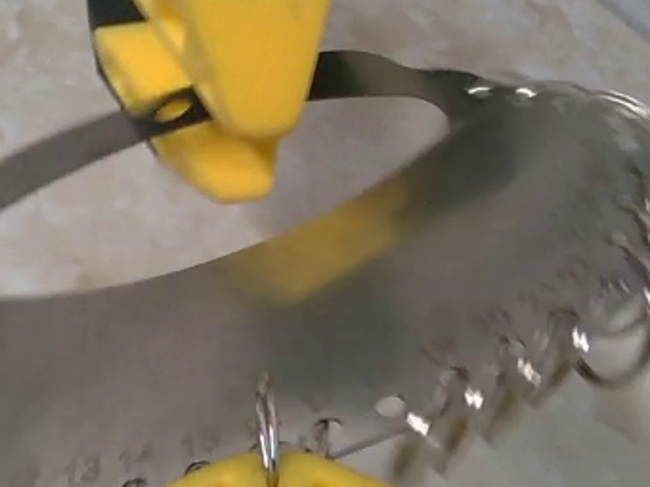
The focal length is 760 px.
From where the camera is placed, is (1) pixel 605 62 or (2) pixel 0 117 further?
(1) pixel 605 62

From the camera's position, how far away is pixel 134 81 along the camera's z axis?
0.635ft

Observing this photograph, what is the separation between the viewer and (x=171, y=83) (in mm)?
193

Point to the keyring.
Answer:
(138, 375)

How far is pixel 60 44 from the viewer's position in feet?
1.272

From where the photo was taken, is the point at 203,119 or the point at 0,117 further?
the point at 0,117

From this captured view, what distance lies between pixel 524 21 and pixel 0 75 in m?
0.341

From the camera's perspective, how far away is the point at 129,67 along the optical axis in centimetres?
19.5

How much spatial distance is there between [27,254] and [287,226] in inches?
4.50

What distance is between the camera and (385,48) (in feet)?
1.496

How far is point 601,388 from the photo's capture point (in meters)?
0.330

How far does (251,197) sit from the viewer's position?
7.57 inches

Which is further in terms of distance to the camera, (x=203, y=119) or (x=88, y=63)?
(x=88, y=63)

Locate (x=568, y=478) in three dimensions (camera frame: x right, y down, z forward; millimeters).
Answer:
(93, 90, 299)

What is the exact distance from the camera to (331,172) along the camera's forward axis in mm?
375

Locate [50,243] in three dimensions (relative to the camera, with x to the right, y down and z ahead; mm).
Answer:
(-115, 0, 307)

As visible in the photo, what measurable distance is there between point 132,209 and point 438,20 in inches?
10.32

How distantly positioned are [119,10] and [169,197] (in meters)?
0.145
